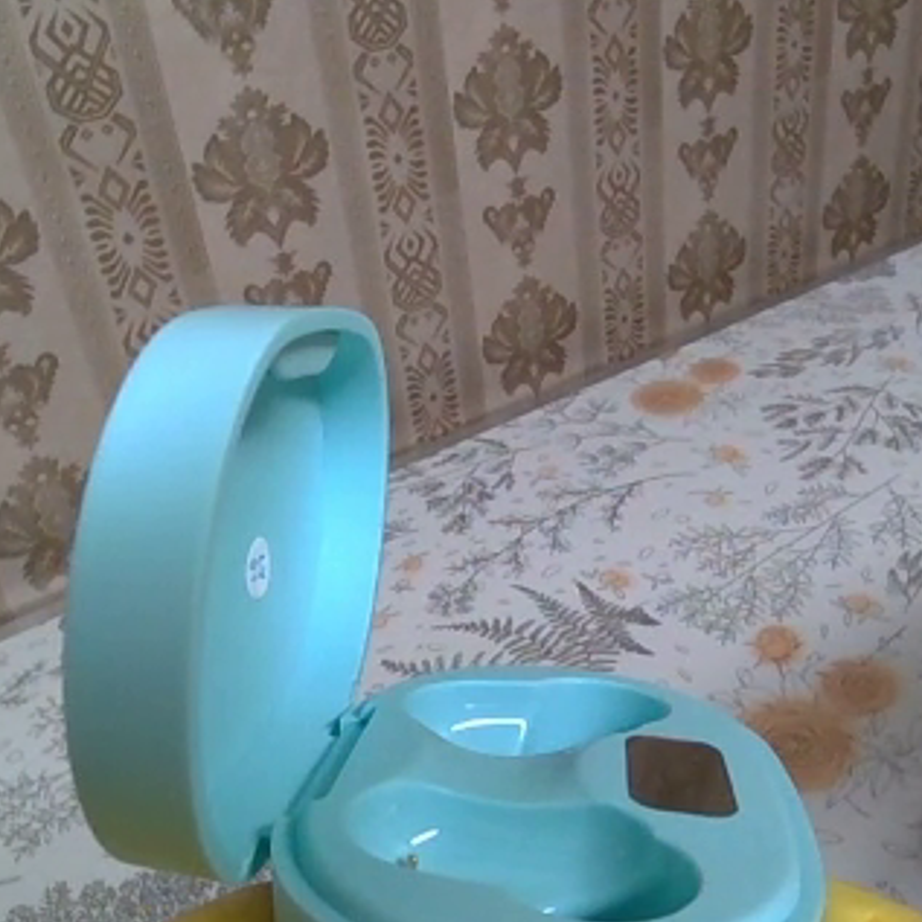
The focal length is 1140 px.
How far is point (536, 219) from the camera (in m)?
0.64
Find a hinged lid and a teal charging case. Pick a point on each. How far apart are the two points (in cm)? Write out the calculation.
Hinged lid: pixel (274, 487), depth ≈ 9.7 cm
Teal charging case: pixel (548, 874), depth ≈ 8.4 cm
Offset in the image plane ≈ 3.7 cm
Depth offset = 9.7 - 8.4 = 1.3 cm
Distance = sqrt(offset in the image plane^2 + depth offset^2) = sqrt(3.7^2 + 1.3^2) = 3.9 cm
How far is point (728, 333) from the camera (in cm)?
70.5
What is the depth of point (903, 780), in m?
0.41
